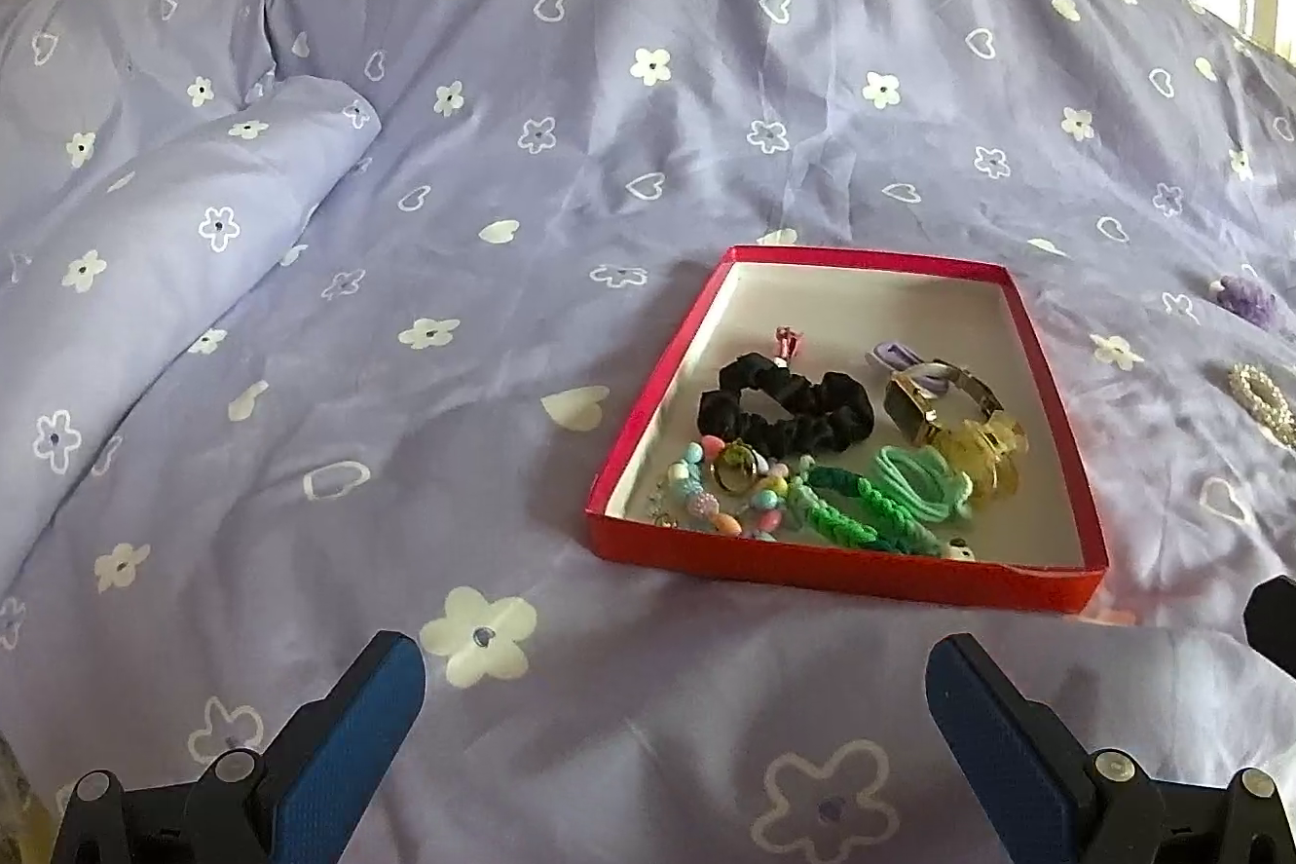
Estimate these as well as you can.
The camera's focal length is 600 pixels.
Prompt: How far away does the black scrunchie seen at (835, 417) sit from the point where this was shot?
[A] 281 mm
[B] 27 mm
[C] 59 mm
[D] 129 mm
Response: [A] 281 mm

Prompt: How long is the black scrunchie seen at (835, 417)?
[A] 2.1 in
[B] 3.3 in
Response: [B] 3.3 in

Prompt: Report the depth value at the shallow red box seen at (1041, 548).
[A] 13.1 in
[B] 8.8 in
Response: [B] 8.8 in

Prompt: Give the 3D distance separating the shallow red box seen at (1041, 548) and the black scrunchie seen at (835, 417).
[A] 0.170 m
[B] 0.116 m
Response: [B] 0.116 m

